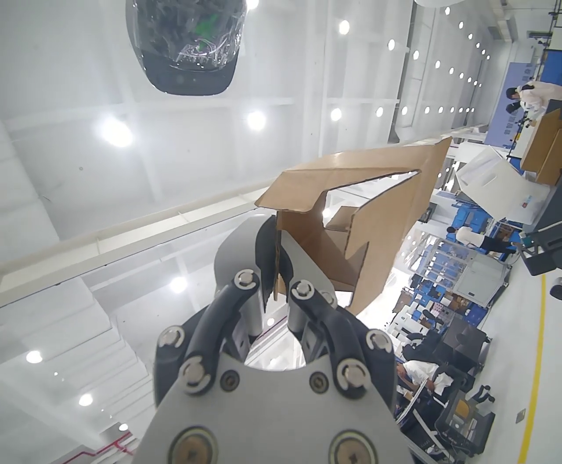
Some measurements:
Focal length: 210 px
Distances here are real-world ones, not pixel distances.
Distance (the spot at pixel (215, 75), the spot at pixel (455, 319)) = 5.18 m
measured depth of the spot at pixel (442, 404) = 2.19 m
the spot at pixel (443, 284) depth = 5.30 m
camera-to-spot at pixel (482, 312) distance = 4.49 m
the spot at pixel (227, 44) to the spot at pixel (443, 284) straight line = 6.90 m
